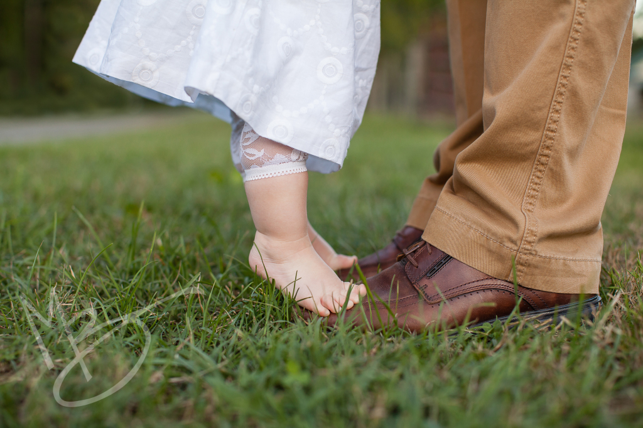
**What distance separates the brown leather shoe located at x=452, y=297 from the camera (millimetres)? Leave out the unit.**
530

